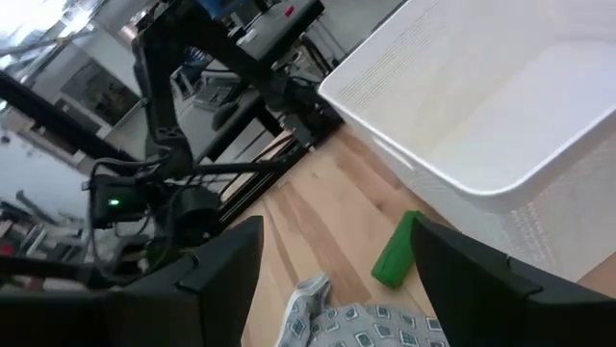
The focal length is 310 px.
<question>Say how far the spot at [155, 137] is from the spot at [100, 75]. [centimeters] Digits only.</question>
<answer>545.5</answer>
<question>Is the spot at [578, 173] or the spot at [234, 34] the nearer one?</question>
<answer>spot at [578, 173]</answer>
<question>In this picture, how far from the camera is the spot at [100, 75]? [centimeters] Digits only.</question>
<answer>479.6</answer>
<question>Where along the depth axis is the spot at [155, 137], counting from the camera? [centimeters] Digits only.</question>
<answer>47.8</answer>
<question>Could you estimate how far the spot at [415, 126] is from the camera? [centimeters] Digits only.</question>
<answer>48.6</answer>
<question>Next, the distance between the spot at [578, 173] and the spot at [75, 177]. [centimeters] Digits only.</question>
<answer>505.6</answer>
